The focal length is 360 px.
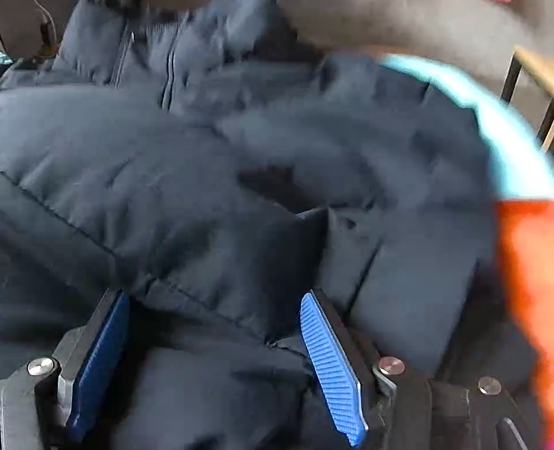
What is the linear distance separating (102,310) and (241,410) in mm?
48

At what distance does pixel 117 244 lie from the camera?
10.9 cm

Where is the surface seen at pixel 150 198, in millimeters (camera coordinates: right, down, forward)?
(-43, -9, 116)

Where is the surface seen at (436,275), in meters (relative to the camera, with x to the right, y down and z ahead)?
(0.064, 0.020, 0.131)

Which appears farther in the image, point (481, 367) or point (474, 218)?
point (474, 218)

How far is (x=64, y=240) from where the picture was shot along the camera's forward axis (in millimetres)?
104

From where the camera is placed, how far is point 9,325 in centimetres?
8.1

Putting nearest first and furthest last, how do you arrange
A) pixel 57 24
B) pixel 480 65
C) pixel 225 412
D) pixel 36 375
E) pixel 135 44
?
pixel 36 375 < pixel 225 412 < pixel 135 44 < pixel 57 24 < pixel 480 65

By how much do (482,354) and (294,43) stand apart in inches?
10.47

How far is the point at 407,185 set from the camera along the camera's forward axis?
18.3cm

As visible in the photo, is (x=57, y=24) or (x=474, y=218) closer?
(x=474, y=218)

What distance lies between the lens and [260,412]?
3.64 inches

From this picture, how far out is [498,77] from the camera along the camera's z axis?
58.17 inches

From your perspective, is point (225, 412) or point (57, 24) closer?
point (225, 412)

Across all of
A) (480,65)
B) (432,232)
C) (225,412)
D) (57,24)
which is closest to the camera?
(225,412)

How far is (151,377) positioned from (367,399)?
6.0 centimetres

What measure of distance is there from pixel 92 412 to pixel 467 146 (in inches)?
9.50

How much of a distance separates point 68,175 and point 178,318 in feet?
0.211

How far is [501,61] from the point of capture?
4.617ft

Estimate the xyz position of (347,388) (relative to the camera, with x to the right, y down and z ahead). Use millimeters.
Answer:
(17, 37, 73)

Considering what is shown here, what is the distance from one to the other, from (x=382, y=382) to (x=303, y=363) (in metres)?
0.039

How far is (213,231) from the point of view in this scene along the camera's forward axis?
118 millimetres

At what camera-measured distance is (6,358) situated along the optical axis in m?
0.075
